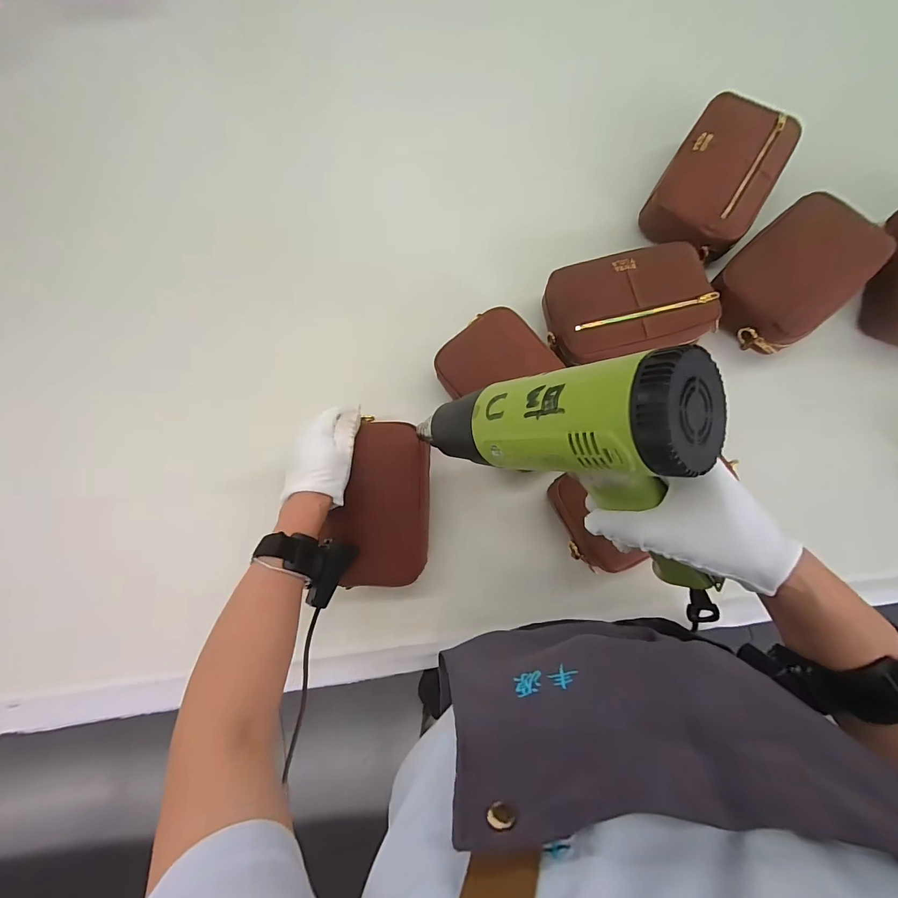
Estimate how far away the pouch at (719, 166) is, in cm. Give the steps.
Endpoints: (747, 98), (660, 244)
Physical size: about 21.7 cm
Size in the image = sqrt((747 - 660)^2 + (244 - 98)^2) = 170 px
Focal length: about 400 px
Depth = focal length * physical size / size in the image = 400 * 21.7 / 170 = 51.1 cm
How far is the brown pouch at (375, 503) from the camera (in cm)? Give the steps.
Endpoints: (370, 416), (364, 587)
Physical size: about 20.3 cm
Size in the image = sqrt((370 - 364)^2 + (587 - 416)^2) = 171 px
Depth = focal length * physical size / size in the image = 400 * 20.3 / 171 = 47.5 cm
